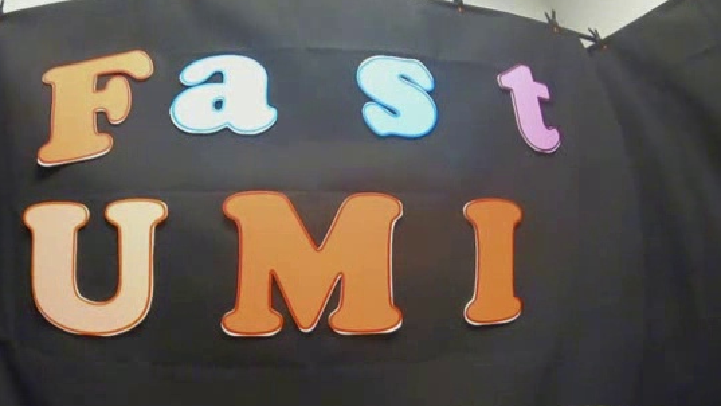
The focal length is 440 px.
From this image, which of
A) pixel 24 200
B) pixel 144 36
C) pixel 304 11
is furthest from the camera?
pixel 304 11

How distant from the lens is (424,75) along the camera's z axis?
95.8 centimetres

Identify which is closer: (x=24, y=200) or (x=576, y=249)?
(x=24, y=200)

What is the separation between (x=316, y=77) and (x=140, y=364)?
0.776 m

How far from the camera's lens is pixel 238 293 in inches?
29.93

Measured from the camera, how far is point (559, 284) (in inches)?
34.72

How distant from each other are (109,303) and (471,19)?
46.62 inches

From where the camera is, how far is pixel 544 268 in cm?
88.3

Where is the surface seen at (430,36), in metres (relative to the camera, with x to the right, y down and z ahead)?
(0.205, -0.466, 1.007)

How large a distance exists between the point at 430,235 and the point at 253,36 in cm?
61.4

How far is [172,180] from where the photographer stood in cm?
77.5

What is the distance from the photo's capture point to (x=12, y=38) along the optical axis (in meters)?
0.721

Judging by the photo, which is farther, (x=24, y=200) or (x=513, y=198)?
(x=513, y=198)

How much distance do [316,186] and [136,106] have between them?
1.374ft

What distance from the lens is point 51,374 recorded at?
642 mm

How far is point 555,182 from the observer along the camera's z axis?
943 mm

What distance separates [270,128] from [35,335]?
70.5 cm

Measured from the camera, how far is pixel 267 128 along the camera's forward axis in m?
0.847

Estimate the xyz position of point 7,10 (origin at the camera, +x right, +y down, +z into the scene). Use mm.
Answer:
(-861, -651, 755)

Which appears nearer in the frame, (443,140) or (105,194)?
(105,194)

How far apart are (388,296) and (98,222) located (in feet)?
1.955

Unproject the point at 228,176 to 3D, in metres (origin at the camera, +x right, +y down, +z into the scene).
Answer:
(-0.253, -0.060, 0.805)

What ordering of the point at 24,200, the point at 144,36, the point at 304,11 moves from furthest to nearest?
the point at 304,11 > the point at 144,36 > the point at 24,200
